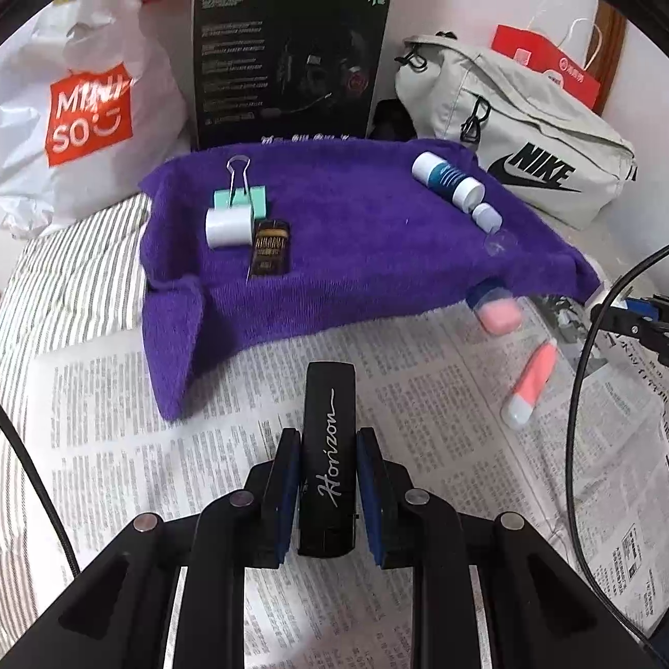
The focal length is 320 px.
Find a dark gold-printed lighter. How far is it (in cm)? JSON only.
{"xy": [271, 247], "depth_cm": 19.6}
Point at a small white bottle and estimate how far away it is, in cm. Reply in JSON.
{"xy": [487, 216], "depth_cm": 24.5}
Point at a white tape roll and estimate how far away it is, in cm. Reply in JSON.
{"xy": [228, 228], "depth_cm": 19.0}
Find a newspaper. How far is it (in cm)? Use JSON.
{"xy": [178, 463], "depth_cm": 13.2}
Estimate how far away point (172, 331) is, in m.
0.13
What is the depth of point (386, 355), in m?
0.18
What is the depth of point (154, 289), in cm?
13.9
